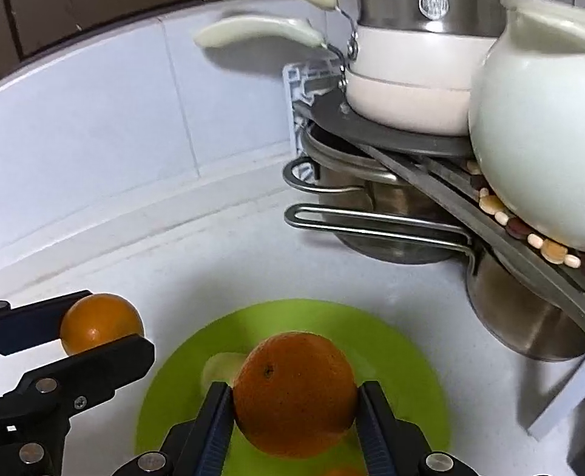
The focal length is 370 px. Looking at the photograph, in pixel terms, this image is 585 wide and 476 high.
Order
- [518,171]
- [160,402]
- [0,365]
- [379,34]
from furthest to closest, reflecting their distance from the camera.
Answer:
1. [0,365]
2. [379,34]
3. [160,402]
4. [518,171]

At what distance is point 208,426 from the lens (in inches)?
3.40

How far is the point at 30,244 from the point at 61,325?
352 millimetres

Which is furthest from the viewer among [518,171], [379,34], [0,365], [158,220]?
[158,220]

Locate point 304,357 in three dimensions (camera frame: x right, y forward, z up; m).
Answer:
(0.004, 0.108, -0.036)

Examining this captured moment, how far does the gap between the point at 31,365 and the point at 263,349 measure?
33.8 centimetres

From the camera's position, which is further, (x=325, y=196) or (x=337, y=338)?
(x=325, y=196)

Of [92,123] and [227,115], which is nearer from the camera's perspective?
[92,123]

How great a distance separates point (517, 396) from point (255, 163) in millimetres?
389

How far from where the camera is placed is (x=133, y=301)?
36.4 cm

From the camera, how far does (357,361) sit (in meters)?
0.274

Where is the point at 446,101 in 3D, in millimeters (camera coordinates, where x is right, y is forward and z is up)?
(118, 261, 109)

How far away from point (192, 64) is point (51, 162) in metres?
0.194

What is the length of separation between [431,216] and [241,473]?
258 mm

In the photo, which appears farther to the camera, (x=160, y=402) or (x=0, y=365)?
(x=0, y=365)

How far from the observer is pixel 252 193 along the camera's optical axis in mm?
482

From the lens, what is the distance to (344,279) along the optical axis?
0.359m

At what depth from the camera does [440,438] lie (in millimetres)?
205

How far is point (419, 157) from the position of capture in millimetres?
270

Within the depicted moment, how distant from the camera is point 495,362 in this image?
264mm

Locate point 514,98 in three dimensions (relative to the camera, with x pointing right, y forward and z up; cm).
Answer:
(11.0, 15.6, 7.4)

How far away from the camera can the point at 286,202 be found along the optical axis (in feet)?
1.561

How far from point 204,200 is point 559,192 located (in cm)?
39.2
